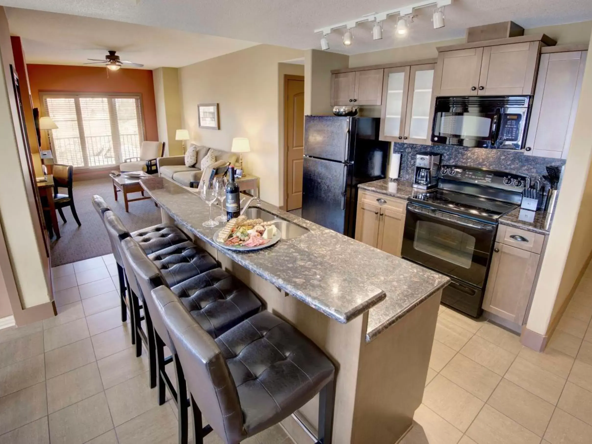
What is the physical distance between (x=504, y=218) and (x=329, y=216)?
6.11 feet

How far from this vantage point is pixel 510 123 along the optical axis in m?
2.63

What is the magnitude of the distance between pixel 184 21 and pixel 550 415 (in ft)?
12.1

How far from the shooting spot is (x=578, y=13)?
2.35 metres

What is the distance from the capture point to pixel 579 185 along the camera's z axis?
2113mm

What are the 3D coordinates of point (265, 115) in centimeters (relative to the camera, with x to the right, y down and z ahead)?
(-48, -168, 534)

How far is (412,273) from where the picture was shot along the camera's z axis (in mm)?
1547

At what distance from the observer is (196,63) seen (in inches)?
283

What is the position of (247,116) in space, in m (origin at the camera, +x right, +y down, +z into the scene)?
(-0.83, -1.81, 5.80)

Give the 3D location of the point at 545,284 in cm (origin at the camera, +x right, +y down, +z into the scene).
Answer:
(174, 44, 237)

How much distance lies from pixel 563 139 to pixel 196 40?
4620 millimetres

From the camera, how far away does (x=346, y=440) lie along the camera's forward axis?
1433mm

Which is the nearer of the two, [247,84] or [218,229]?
[218,229]

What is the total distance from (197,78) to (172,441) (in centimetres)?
710

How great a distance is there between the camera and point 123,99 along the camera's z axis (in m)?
8.29

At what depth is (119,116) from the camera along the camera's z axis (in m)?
8.32

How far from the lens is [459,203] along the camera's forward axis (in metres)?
2.92

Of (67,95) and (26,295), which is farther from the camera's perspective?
(67,95)

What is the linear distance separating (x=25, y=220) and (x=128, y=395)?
156 centimetres

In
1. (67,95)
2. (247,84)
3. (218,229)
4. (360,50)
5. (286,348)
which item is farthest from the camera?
(67,95)

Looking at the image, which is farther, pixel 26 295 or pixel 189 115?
pixel 189 115

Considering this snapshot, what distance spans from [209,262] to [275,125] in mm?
3503

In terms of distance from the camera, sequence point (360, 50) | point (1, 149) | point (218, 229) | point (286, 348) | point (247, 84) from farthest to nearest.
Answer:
point (247, 84)
point (360, 50)
point (1, 149)
point (218, 229)
point (286, 348)
